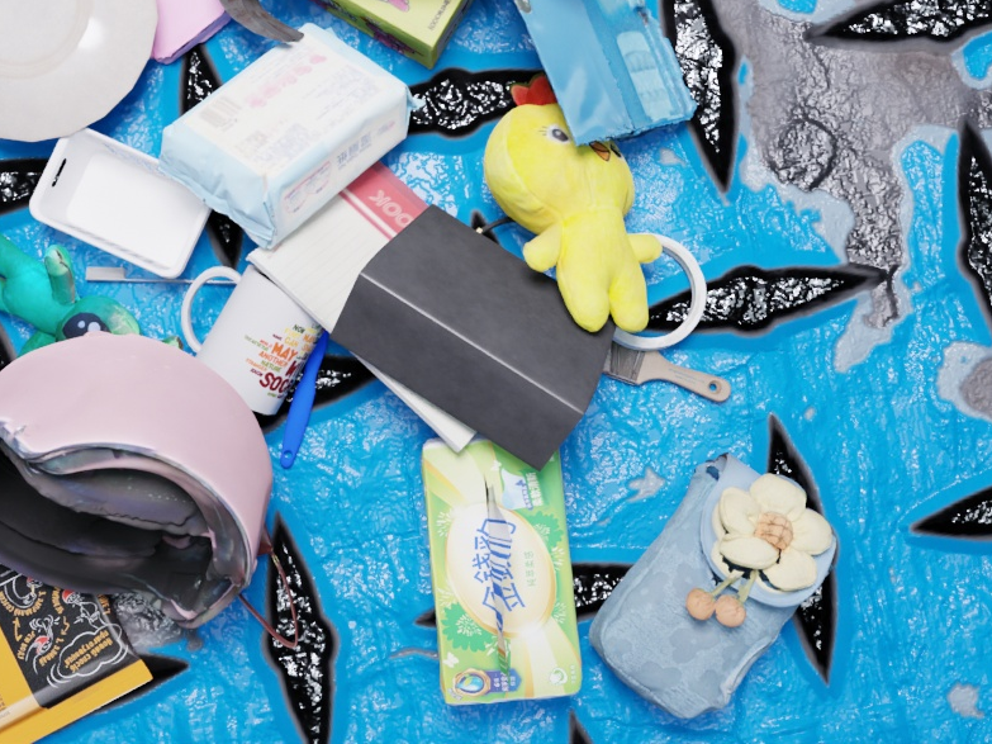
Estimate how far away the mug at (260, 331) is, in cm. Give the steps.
Opposite edges: (195, 279), (298, 380)
Actual size ≈ 11.0 cm
Size in pixels = √((298 - 195)² + (380 - 279)²) = 144 px
Focal length ≈ 1160 px
Distance = focal length · actual size / size in pixels = 1160 · 11.0 / 144 = 88.6 cm
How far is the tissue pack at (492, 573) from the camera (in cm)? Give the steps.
Opposite edges: (490, 441), (513, 701)
Actual size ≈ 18.9 cm
Size in pixels = √((513 - 490)² + (701 - 441)²) = 261 px
Distance = focal length · actual size / size in pixels = 1160 · 18.9 / 261 = 84.0 cm
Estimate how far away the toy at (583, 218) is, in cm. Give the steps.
Opposite edges: (515, 86), (637, 331)
Actual size ≈ 20.5 cm
Size in pixels = √((637 - 515)² + (331 - 86)²) = 274 px
Distance = focal length · actual size / size in pixels = 1160 · 20.5 / 274 = 86.8 cm
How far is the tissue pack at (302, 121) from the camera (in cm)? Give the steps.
Opposite edges: (202, 201), (370, 59)
Actual size ≈ 16.5 cm
Size in pixels = √((370 - 202)² + (201 - 59)²) = 220 px
Distance = focal length · actual size / size in pixels = 1160 · 16.5 / 220 = 87.0 cm
